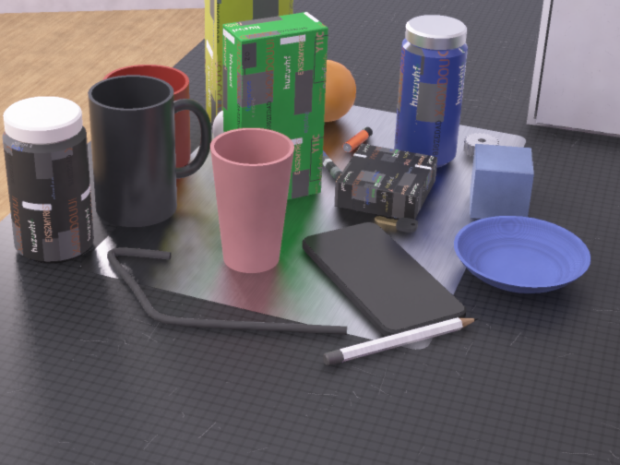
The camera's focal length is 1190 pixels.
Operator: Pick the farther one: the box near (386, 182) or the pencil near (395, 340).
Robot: box
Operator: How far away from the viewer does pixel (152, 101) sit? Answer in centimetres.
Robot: 104.3
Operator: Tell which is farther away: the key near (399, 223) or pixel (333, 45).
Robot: pixel (333, 45)
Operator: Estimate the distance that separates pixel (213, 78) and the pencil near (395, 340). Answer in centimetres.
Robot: 39.9
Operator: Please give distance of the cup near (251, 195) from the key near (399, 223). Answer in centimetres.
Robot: 17.2
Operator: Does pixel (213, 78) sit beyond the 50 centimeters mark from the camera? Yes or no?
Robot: Yes.
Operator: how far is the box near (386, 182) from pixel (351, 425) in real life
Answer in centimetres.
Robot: 30.7
